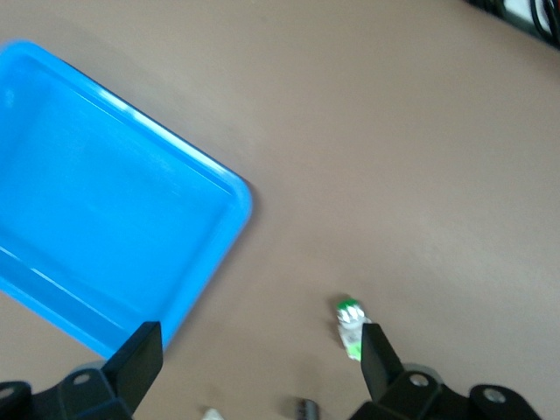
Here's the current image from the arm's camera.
how much to move the arm left or right and up or down so it lines up with the blue tray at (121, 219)
I need it in metres.
=> Translate 0.185 metres left and 0.034 metres up.
Suppose you drive the end effector forward by 0.32 metres. Would you still come up short of the blue tray? (yes/no)
=> no
